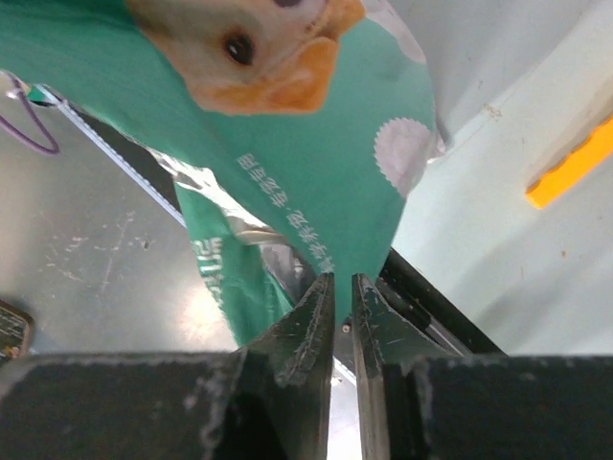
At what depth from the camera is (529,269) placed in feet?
1.392

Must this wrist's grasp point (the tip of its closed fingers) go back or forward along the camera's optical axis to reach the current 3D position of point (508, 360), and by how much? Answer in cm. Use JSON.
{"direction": "back", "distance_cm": 11.6}

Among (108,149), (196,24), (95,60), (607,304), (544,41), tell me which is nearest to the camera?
(95,60)

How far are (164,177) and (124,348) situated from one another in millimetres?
259

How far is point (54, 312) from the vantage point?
617mm

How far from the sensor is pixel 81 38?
0.140 meters

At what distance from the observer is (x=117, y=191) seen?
535 millimetres

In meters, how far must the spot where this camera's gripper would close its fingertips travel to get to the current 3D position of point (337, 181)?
0.047

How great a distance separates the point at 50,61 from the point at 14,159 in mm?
527

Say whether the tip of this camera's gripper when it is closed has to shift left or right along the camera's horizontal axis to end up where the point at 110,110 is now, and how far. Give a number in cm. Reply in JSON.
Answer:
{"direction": "left", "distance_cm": 7.5}

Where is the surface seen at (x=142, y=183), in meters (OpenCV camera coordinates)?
(-0.198, -0.056, 0.520)

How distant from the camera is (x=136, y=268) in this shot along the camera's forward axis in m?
0.557

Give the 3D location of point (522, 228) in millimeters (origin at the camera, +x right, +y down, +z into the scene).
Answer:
(228, -1, 415)

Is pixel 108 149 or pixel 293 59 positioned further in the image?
pixel 108 149

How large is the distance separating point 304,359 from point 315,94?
136mm

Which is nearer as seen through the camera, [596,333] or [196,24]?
[196,24]

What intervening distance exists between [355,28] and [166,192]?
1.219 feet

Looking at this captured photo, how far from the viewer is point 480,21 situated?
37.7 cm

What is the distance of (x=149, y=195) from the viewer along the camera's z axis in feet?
1.711

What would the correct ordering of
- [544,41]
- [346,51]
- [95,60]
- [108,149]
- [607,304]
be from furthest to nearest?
[108,149]
[607,304]
[544,41]
[346,51]
[95,60]

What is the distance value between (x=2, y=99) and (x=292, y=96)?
0.530 meters

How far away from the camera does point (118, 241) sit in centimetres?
55.4

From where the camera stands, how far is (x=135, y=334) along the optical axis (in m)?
0.586

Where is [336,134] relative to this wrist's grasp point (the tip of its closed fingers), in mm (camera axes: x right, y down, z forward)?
(0, -60, 32)

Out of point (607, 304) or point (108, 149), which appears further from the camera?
point (108, 149)

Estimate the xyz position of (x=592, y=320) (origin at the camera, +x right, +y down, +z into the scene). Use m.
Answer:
(0.312, 0.099, 0.419)

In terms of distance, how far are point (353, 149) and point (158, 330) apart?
479 mm
